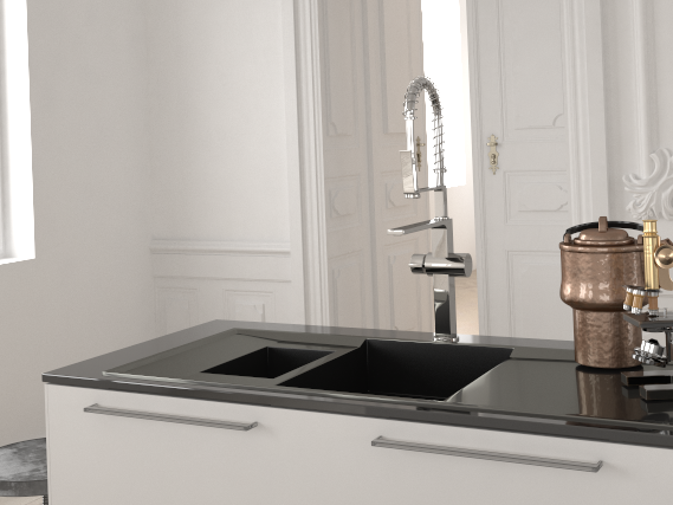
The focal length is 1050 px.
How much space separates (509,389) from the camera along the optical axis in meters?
1.91

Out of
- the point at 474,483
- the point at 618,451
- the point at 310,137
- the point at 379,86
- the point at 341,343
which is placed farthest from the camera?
the point at 379,86

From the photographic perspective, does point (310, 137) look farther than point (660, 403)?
Yes

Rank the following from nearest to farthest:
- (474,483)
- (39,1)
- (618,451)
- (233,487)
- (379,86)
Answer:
(618,451)
(474,483)
(233,487)
(39,1)
(379,86)

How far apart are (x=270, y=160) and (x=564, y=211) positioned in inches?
58.2

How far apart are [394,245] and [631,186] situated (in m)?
1.73

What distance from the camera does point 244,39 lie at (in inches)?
206

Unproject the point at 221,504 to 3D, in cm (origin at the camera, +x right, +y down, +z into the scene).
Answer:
(-21, 45, 197)

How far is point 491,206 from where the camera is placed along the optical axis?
17.5 feet

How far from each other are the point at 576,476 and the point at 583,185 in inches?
119

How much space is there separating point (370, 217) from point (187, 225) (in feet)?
3.23

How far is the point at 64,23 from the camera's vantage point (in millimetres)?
4944

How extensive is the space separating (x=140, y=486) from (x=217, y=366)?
29 cm

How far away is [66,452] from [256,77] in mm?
3345

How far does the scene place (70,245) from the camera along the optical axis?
16.6 feet

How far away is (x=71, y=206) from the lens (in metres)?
5.05

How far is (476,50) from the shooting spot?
5.26 m

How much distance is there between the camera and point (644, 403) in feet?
5.81

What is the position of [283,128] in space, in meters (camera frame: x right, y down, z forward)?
(-0.27, -0.62, 5.19)

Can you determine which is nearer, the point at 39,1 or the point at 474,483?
the point at 474,483

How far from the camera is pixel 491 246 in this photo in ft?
17.6

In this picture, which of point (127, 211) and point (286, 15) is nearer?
point (286, 15)

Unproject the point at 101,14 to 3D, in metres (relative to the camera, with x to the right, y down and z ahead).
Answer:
(-1.19, -1.20, 5.18)
